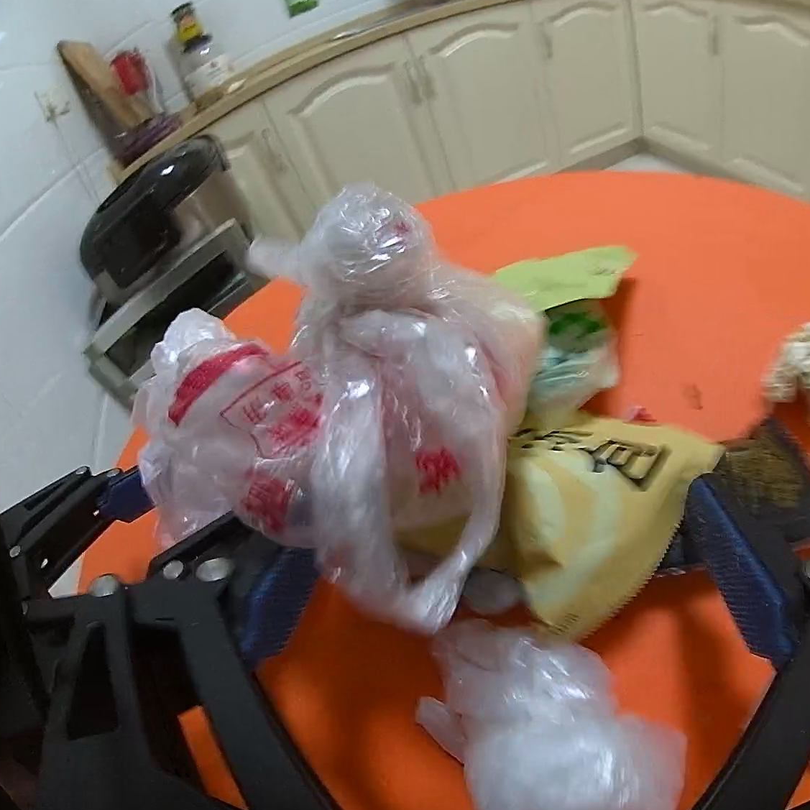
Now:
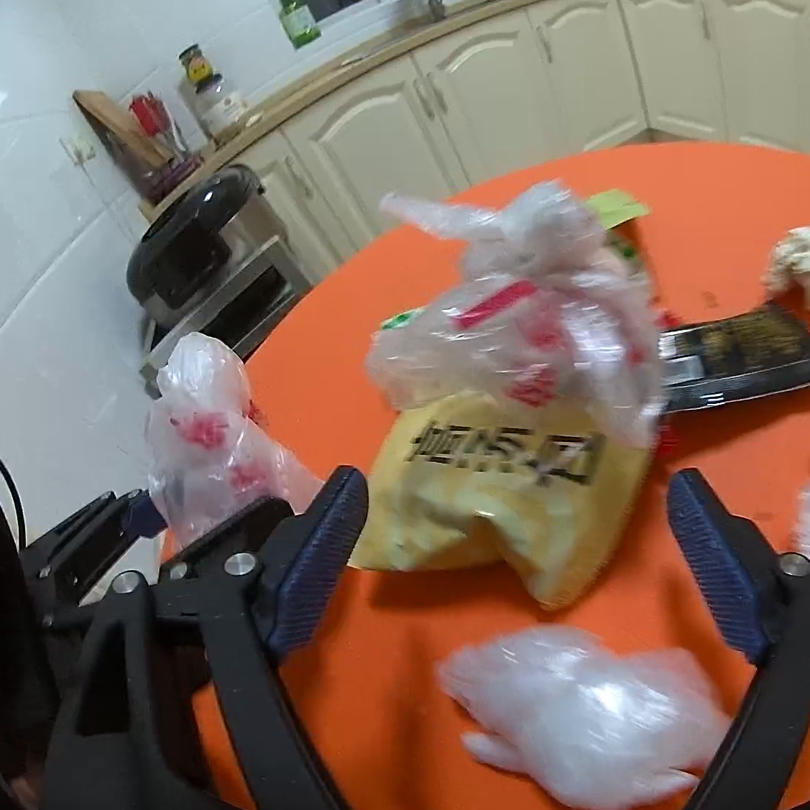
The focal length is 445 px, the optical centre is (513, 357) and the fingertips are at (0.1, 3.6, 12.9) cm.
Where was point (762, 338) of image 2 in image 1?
[763, 484]
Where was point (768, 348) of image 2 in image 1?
[768, 498]
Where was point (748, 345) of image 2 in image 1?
[745, 492]
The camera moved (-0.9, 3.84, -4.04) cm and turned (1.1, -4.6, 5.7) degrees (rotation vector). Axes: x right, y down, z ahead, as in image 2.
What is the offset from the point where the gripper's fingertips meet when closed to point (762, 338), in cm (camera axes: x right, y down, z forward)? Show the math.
In image 1: (763, 484)
Lens distortion: too large to triangulate
Depth: about 15.3 cm
Right of the camera: about 9.7 cm
Down from the camera: about -0.7 cm
From the fingertips = (right, down, depth) - fingertips = (9.7, -0.7, 15.3) - (0.1, 3.6, 12.9) = (9.6, -4.3, 2.4) cm
If I closed now, would that point be between the fingertips? no
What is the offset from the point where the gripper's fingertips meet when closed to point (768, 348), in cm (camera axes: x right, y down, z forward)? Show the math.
In image 1: (768, 498)
Lens distortion: too large to triangulate
Depth: about 15.0 cm
Right of the camera: about 9.7 cm
Down from the camera: about -0.3 cm
From the fingertips = (right, down, depth) - fingertips = (9.7, -0.3, 15.0) - (0.1, 3.6, 12.9) = (9.6, -3.9, 2.1) cm
If I closed now, would that point be between the fingertips? no
